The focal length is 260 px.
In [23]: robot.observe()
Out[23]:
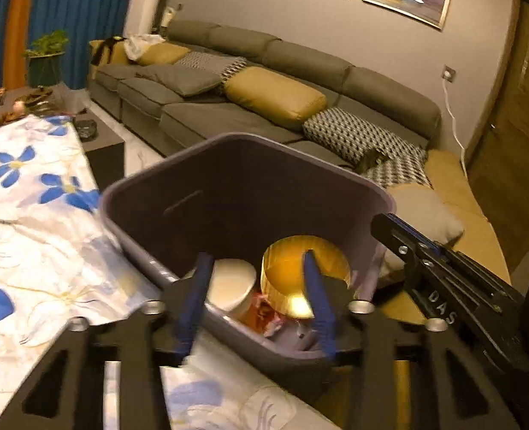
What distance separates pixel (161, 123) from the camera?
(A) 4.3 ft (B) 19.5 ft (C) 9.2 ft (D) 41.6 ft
A
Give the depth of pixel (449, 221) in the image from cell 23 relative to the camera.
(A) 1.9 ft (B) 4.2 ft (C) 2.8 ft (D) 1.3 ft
D
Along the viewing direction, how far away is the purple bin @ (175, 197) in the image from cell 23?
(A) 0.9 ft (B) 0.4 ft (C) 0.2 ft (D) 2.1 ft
A
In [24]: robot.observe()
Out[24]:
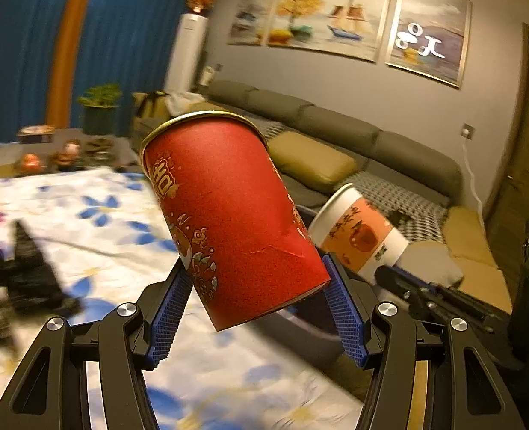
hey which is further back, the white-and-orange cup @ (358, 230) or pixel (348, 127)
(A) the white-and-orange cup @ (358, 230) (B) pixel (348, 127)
B
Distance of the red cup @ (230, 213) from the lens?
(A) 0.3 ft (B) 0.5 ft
A
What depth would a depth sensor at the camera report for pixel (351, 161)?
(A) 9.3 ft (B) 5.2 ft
B
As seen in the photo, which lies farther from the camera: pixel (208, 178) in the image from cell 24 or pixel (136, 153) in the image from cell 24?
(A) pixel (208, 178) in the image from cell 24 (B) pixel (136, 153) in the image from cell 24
B
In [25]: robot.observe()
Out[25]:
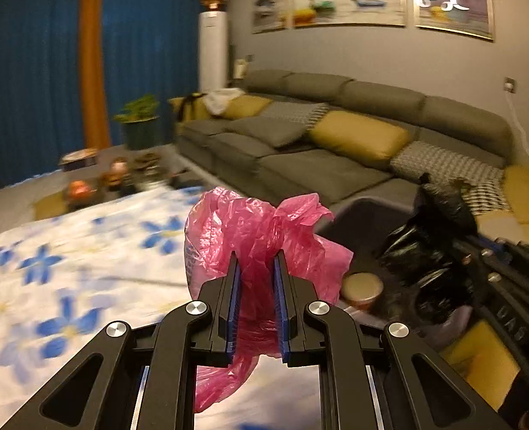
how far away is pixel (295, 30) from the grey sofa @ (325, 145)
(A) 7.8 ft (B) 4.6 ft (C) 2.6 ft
B
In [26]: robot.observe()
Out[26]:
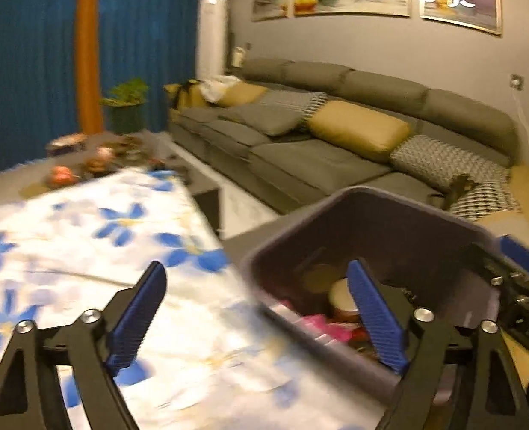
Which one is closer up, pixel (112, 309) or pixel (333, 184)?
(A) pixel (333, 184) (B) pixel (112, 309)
B
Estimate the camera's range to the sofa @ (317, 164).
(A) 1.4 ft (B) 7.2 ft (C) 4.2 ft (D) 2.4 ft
C
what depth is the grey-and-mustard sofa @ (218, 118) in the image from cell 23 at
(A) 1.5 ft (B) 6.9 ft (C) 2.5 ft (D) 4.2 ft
D
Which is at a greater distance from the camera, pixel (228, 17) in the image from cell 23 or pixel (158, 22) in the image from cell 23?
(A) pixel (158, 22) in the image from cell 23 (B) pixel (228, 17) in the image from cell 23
A
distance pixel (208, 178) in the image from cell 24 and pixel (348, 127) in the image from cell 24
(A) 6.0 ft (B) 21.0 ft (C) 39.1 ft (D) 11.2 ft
A
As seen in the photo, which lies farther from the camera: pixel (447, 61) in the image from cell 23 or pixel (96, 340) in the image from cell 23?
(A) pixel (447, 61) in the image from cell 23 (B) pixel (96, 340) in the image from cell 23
A
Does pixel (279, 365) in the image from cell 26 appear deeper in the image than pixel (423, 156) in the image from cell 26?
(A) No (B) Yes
A
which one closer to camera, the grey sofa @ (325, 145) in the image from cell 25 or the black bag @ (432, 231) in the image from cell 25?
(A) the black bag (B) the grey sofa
A
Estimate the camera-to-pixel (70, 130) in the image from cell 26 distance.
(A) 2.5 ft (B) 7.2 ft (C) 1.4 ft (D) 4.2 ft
B
